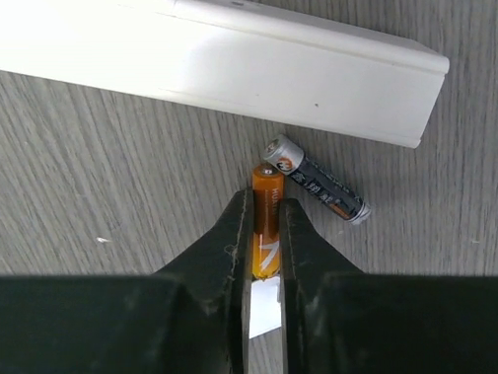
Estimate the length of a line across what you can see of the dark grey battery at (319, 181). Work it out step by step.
True span ≈ 4.2 cm
Edge pixels: (269, 144), (366, 217)
Apparent span = √((366 − 269)² + (217 − 144)²) = 121 px
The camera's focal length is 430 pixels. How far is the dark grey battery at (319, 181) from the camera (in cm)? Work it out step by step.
Distance from the camera = focal length × true span ÷ apparent span = 430 × 4.2 ÷ 121 = 14.9 cm
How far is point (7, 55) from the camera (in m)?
0.10
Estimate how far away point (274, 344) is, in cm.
18.6
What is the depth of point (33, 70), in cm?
9.8
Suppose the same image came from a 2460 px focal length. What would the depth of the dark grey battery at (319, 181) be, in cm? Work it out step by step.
Distance from the camera = focal length × true span ÷ apparent span = 2460 × 4.2 ÷ 121 = 85.4 cm
